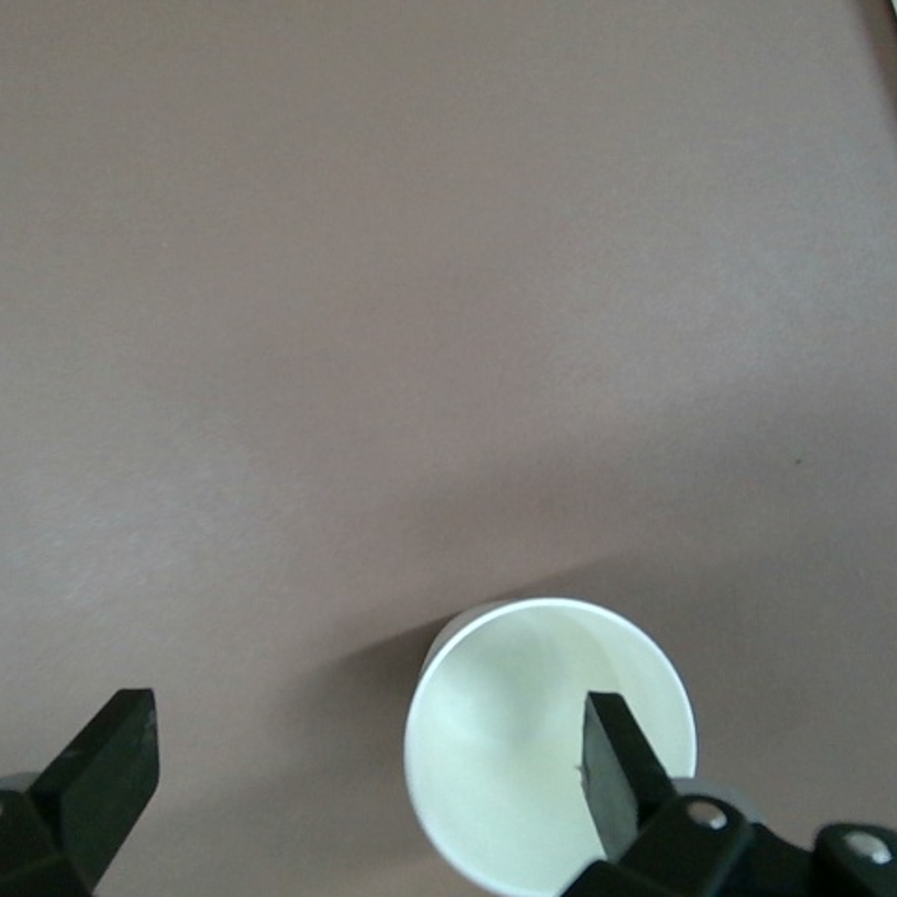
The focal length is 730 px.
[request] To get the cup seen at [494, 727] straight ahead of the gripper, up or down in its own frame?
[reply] down
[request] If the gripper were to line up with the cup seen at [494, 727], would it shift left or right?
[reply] right
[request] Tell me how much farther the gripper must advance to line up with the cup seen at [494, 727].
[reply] about 9.3 cm
